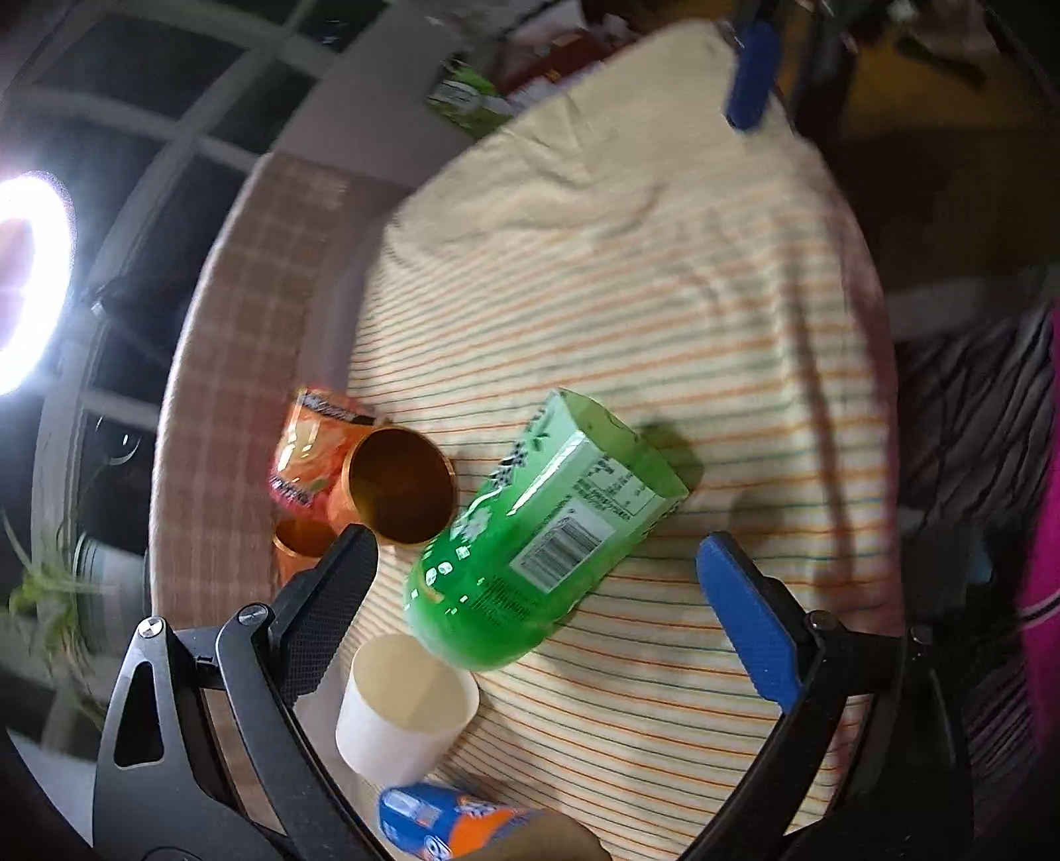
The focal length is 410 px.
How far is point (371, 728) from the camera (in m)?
0.156
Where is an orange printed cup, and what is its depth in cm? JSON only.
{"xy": [305, 457], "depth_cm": 27.0}
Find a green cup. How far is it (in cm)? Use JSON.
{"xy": [537, 530], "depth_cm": 12.9}
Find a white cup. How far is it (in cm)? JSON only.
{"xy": [405, 709], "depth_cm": 16.2}
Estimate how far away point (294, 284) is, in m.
0.371
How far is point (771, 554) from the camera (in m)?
0.124
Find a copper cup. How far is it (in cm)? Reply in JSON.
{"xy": [398, 491], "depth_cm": 25.4}
